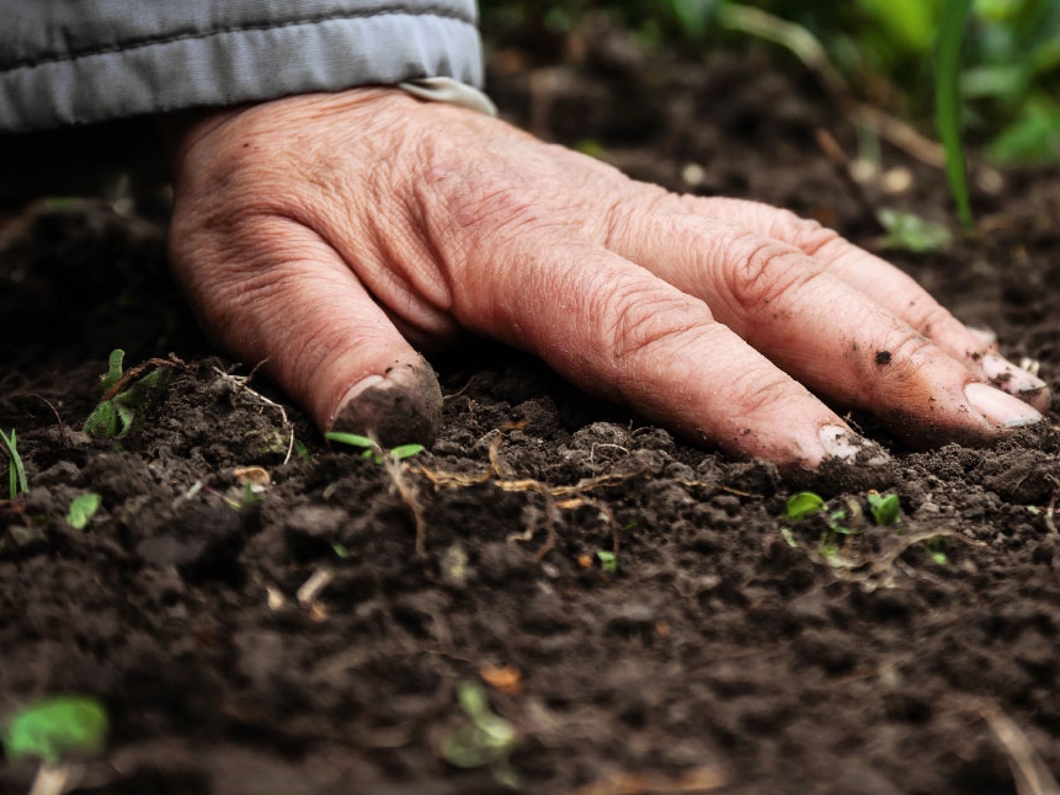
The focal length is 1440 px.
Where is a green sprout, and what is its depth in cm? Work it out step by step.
Pixel: (481, 735)
Endpoints: (461, 684), (506, 784)
Size in the image = √((506 − 461)² + (784 − 684)²) = 110 px
True size ≈ 1.7 cm
Depth = focal length × true size / size in the image = 1440 × 1.7 / 110 = 22.3 cm
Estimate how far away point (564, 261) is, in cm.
31.8
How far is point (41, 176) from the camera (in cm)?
41.1
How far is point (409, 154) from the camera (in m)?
0.348
